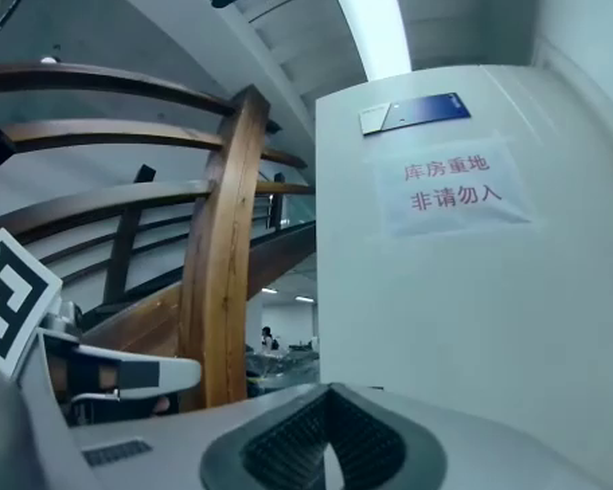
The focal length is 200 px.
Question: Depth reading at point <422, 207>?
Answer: 14.2 in

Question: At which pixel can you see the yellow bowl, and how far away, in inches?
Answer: I don't see a yellow bowl.

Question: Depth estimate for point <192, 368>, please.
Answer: 5.7 in

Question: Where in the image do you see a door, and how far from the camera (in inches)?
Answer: <477, 297>, 10.2 in

